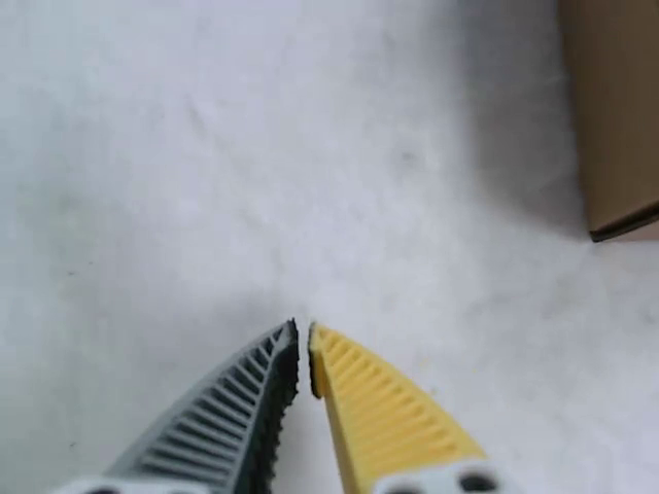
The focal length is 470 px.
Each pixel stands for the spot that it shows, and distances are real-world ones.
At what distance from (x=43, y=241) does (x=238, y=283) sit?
0.08 meters

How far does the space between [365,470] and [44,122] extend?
190 millimetres

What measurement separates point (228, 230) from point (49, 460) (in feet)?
0.38

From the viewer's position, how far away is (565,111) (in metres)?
0.18

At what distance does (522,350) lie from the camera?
17.2 centimetres

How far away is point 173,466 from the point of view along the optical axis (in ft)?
0.27

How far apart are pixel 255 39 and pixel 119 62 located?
0.06m

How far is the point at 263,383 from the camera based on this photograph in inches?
4.25

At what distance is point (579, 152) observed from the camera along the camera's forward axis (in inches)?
6.99

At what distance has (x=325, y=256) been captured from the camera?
18.2 centimetres

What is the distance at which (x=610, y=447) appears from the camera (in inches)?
6.56

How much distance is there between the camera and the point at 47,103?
198 mm

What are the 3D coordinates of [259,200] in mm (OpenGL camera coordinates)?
(-24, 17, -187)

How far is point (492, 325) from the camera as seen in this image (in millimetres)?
174

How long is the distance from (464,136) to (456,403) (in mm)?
101

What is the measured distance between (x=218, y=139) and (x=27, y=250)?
0.09 meters

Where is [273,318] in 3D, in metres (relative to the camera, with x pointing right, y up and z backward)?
(-0.018, -0.029, -0.181)

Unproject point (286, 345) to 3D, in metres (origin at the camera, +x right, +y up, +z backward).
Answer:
(-0.009, -0.027, -0.122)
